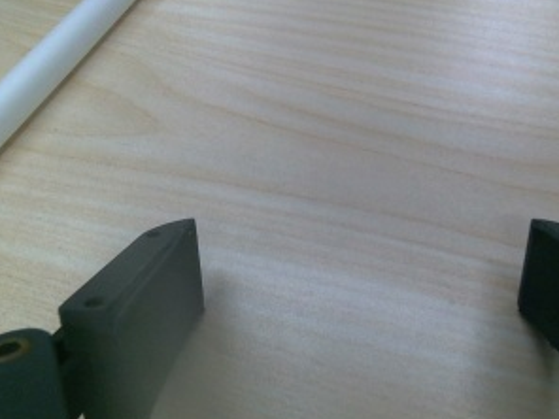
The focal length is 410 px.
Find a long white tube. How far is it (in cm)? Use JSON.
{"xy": [27, 80], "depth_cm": 13.6}
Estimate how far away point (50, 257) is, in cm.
11.4
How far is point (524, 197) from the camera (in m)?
0.12
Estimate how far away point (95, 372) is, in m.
0.06
